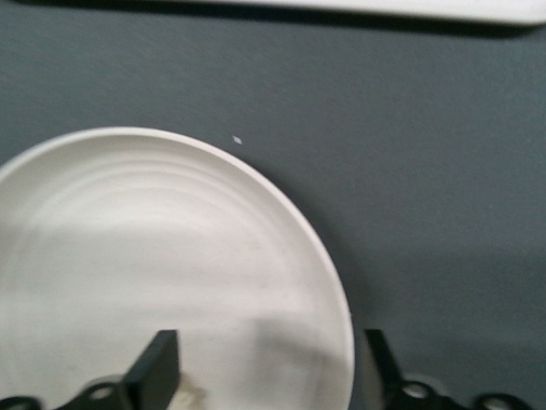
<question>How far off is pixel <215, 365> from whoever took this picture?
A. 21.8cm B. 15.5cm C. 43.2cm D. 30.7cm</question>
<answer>A</answer>
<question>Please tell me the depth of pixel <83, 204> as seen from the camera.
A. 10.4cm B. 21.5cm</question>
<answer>B</answer>
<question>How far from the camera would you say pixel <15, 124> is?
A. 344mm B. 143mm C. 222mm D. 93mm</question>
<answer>C</answer>
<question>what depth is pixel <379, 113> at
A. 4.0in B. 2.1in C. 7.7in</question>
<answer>C</answer>
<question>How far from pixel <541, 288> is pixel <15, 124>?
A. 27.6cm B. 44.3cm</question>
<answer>A</answer>
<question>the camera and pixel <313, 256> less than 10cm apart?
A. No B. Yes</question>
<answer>A</answer>
